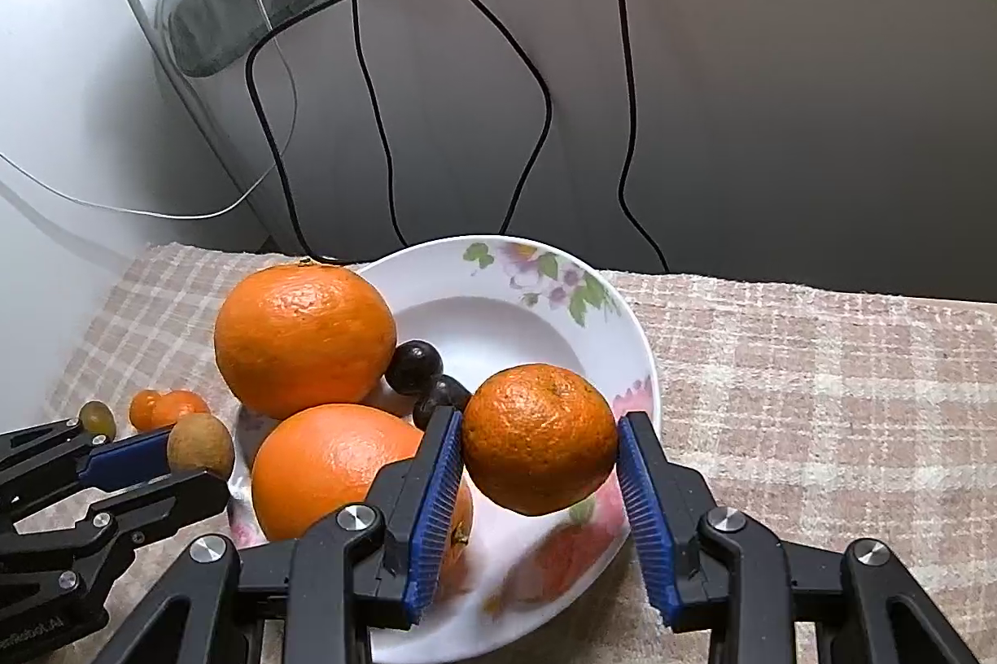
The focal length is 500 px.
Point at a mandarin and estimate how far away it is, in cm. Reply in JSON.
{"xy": [540, 439], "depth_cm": 10.5}
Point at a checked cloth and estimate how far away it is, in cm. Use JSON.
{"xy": [898, 402], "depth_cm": 15.6}
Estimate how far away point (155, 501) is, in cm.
11.8
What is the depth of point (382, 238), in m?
0.507
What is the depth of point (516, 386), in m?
0.114
